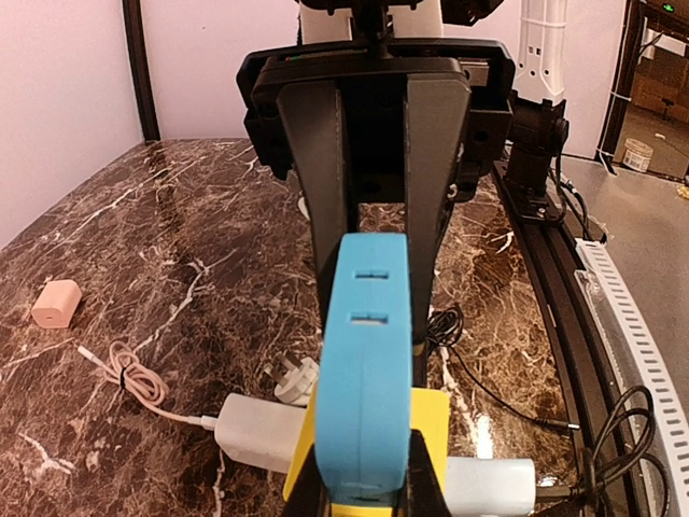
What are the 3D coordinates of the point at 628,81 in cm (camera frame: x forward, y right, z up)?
(50.2, 56.9, 34.8)

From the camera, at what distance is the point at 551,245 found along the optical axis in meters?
0.394

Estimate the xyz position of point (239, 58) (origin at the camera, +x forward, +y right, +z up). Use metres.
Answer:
(0.663, -0.197, 0.412)

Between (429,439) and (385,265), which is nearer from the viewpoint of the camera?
(385,265)

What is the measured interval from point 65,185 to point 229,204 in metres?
0.381

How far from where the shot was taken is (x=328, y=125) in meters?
0.102

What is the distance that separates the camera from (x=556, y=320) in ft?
0.995

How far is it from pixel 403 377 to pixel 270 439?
4.47 inches

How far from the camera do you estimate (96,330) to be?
0.953 ft

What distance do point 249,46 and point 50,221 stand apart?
496 millimetres

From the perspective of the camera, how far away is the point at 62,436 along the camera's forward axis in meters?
0.203

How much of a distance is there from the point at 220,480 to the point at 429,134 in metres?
0.222

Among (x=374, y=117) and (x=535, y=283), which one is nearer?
(x=374, y=117)

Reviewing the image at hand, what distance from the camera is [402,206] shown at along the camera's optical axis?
458mm

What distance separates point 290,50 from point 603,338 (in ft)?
1.109

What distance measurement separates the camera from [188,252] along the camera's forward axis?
38.6cm

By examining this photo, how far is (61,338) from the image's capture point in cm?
27.9

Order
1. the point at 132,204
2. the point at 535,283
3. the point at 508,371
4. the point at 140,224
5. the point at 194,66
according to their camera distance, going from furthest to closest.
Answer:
the point at 194,66 > the point at 132,204 > the point at 140,224 > the point at 535,283 > the point at 508,371

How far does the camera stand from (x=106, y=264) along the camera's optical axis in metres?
0.368

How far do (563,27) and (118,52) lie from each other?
0.818 m

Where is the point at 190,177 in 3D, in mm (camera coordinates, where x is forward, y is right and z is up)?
(543, -230, 131)

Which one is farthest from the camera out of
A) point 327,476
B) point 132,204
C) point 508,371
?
point 132,204

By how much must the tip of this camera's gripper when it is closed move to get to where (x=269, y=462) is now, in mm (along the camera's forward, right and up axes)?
(60, -33, -40)

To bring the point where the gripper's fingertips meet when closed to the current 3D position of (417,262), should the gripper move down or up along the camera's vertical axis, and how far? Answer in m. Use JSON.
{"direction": "up", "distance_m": 0.053}

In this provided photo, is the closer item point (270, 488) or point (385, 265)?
point (385, 265)

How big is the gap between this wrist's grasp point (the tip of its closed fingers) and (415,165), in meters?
0.081

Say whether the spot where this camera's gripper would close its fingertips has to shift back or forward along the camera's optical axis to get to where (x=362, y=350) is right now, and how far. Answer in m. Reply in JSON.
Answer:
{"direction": "back", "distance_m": 0.027}
